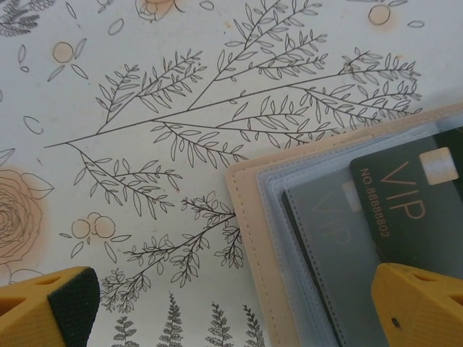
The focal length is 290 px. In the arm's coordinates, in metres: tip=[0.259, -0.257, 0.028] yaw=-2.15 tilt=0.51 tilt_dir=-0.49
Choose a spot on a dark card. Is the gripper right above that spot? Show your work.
Dark card: at (409, 183)
Going straight down, the gripper lands at: (237, 263)
Gap right in the picture ≈ 0.061 m
Gap up in the picture ≈ 0.031 m
Picture right, in the arm's axes = (cos(yaw), sin(yaw)) = (cos(-2.15), sin(-2.15)) = (-0.547, -0.837)
Picture up, in the arm's axes = (-sin(yaw), cos(yaw)) = (0.837, -0.547)
Move = gap right × picture right + gap up × picture up = 0.061 × (-0.547, -0.837) + 0.031 × (0.837, -0.547) = (-0.007, -0.068) m
Target = tip + move = (0.259, -0.257) + (-0.007, -0.068) = (0.252, -0.325) m
Length of the move = √((-0.007)² + (-0.068)²) = 0.068 m
Lined up (within 0.02 m)? 0.068 ≥ 0.02, so no
